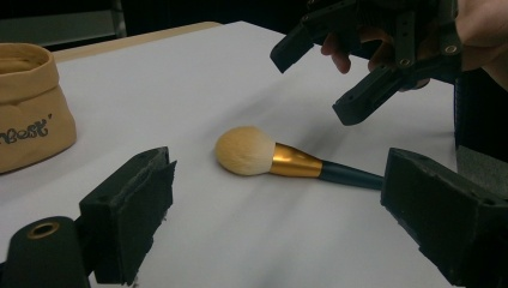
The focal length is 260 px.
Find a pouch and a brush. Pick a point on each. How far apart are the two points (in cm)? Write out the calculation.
Pouch: at (30, 108), depth ≈ 19.2 cm
Brush: at (264, 159), depth ≈ 22.7 cm
Offset in the image plane ≈ 18.0 cm
Depth offset = 22.7 − 19.2 = 3.5 cm
Distance = √(offset in the image plane² + depth offset²) = √(18.0² + 3.5²) = 18.3 cm
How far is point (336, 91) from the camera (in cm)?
41.2
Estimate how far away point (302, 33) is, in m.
0.226
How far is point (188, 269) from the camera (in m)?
0.165
